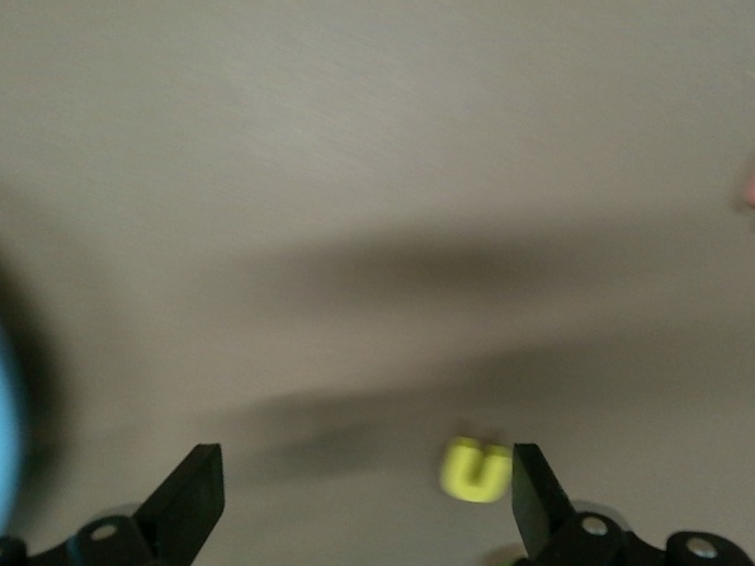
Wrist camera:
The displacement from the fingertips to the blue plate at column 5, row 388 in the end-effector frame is 13.3 cm left, 1.7 cm up and 1.4 cm forward.
